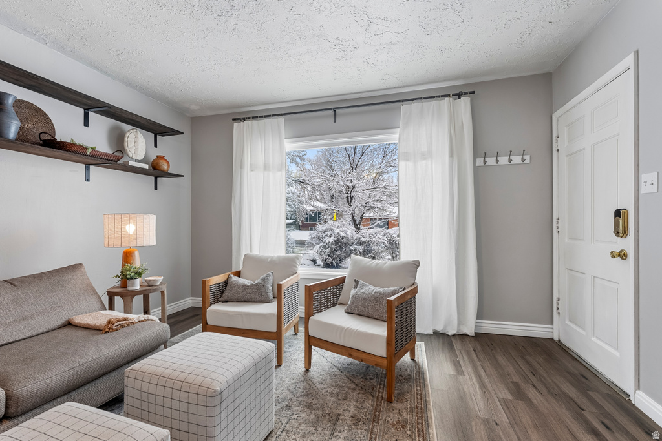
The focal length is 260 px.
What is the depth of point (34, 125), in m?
1.833
